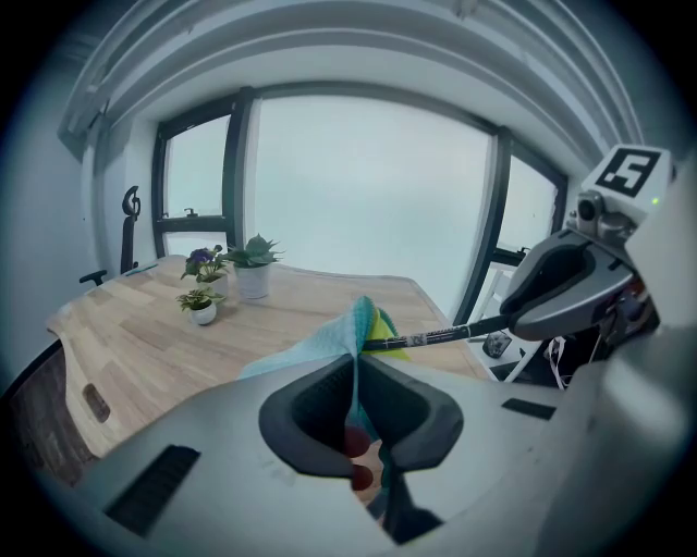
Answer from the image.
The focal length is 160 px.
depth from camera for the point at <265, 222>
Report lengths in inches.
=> 38.5
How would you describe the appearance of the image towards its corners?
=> The corners darken to black, forming a rounded vignette around the scene.
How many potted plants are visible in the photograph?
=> Three potted plants
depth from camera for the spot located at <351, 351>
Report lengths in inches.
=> 4.4
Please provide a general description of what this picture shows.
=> A wide-angle view from a gripper shows its dark jaws holding a light blue cloth over a wooden table, with a second gripper to the right, and potted plants and large frosted windows in the background.
